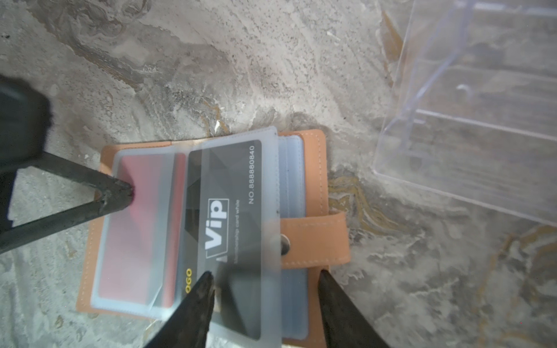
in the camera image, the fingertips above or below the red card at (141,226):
below
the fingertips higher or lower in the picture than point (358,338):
higher
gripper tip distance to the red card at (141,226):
8.8 cm
